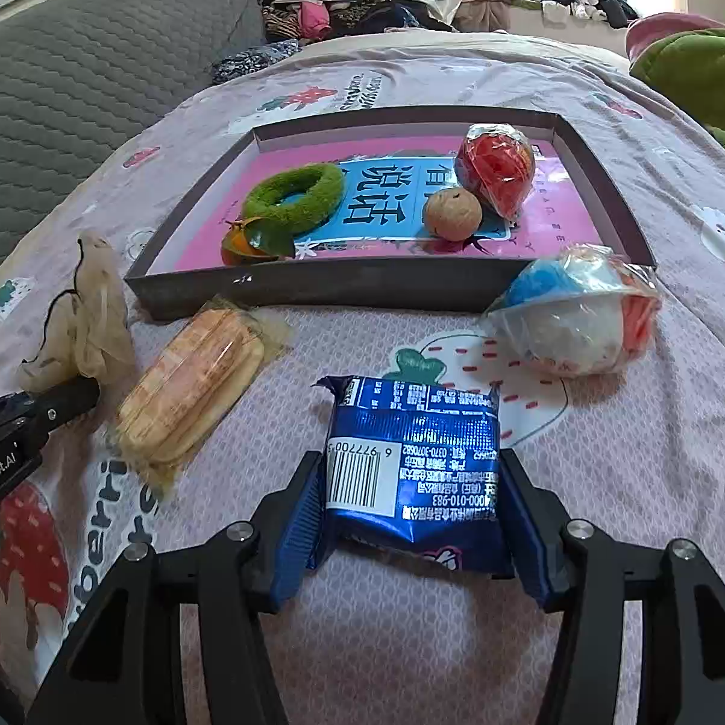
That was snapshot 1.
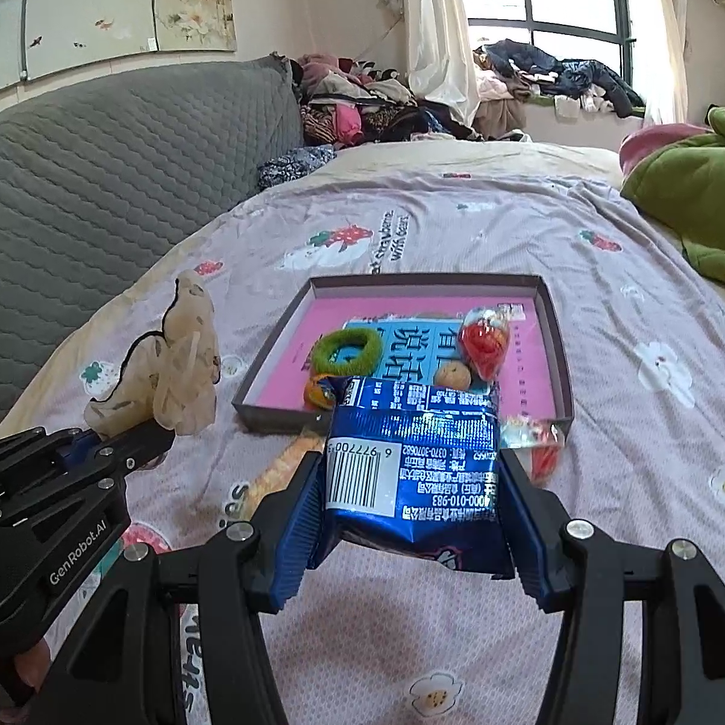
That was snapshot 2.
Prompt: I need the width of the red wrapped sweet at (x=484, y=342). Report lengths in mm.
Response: Roughly 45mm.

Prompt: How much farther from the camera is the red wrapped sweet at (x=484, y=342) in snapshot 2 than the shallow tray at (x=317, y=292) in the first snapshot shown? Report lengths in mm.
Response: 149mm.

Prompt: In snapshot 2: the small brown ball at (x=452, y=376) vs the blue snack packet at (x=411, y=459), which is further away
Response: The small brown ball.

